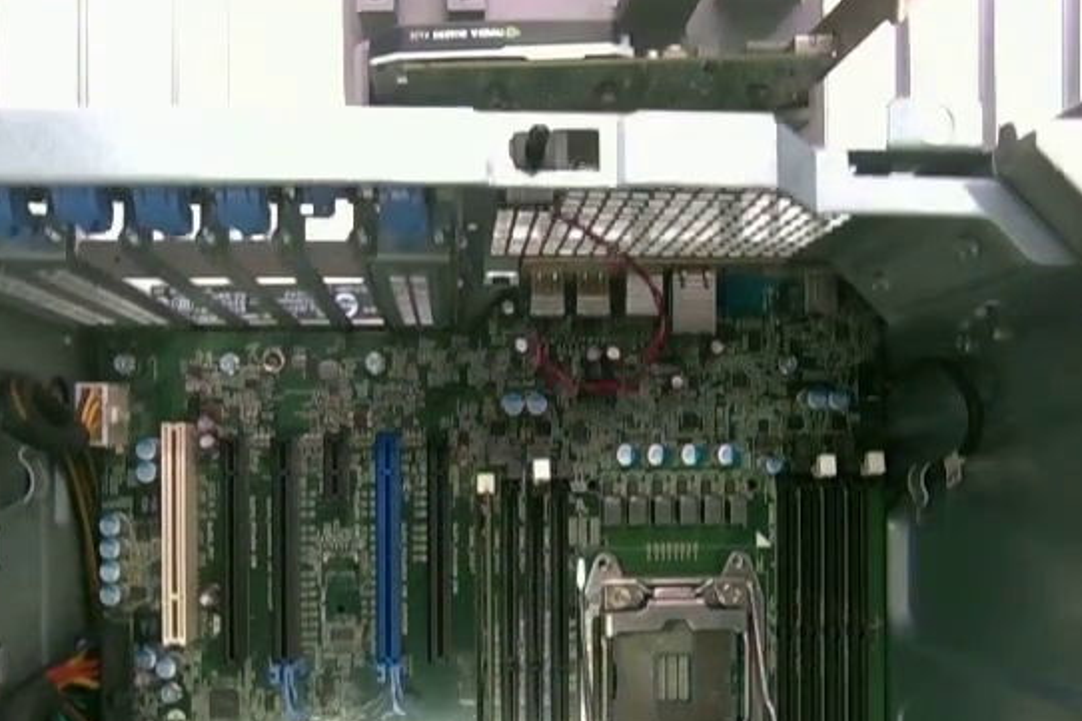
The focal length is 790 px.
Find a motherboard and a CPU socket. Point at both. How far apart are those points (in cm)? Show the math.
Motherboard: at (390, 550), depth ≈ 31.3 cm
CPU socket: at (677, 704), depth ≈ 32.4 cm
Gap in the image plane ≈ 13.4 cm
Depth gap = 32.4 - 31.3 = 1.1 cm
Straight-line distance = sqrt(gap in the image plane^2 + depth gap^2) = sqrt(13.4^2 + 1.1^2) = 13.4 cm
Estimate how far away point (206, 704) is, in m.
0.319
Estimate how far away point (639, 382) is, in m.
0.327
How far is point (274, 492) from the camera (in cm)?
31.8
